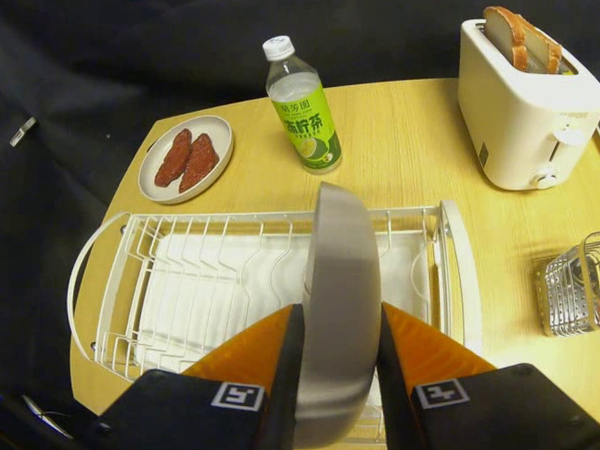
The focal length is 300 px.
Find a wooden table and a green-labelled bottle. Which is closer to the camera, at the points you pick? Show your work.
Wooden table: at (424, 141), depth: about 41.1 cm
Green-labelled bottle: at (303, 109), depth: about 30.3 cm
Comparison: 30.3 < 41.1
Closer: green-labelled bottle
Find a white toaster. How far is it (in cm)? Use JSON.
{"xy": [529, 109], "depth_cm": 22.0}
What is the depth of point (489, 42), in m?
0.271
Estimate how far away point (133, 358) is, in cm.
26.5
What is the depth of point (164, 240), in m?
0.366
